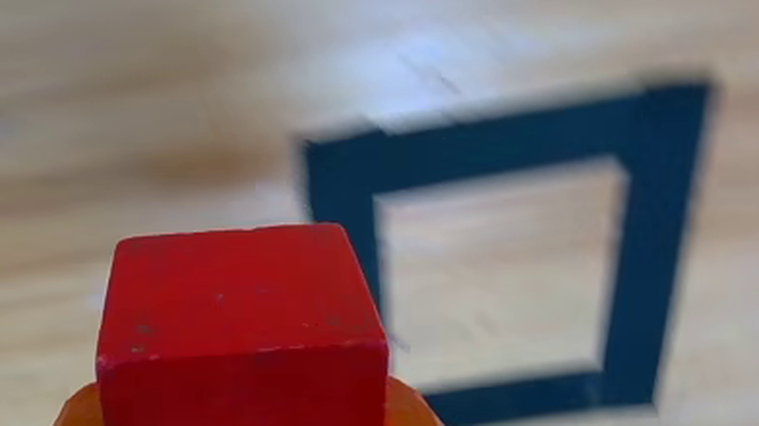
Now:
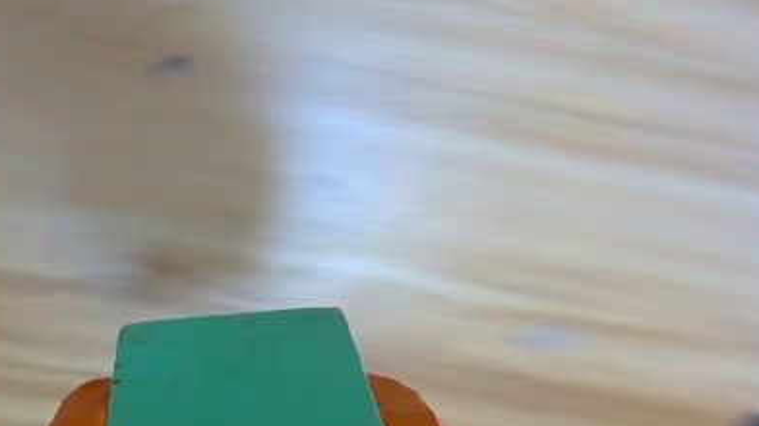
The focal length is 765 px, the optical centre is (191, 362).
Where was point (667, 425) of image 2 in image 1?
[202, 180]
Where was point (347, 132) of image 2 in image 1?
out of view
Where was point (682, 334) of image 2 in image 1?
[130, 73]
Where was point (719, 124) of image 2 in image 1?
out of view
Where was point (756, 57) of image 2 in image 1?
out of view
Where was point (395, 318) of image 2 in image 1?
out of view
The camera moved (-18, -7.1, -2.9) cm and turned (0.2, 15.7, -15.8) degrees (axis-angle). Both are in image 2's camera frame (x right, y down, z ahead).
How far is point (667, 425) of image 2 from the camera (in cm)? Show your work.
In image 1: (202, 180)
Lens distortion: small
With the camera's turn undone = (202, 180) rotated by (-0.2, -15.7, 15.8) degrees = (42, 159)
Parallax in x = 42 - 667 = -625 px
Pixels from centre = 42 - 191 = -149 px
Depth = (focal length * move right - pixels from centre * move ahead) / parallax = (765 * (-18) - (-149) * (-2.9)) / (-625) = (-13770 - 432.1) / (-625) = -14202.1 / (-625) = 22.7 cm
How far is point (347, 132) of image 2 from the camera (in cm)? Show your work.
In image 1: out of view, so can't triangulate
Estimated depth: about 17.2 cm
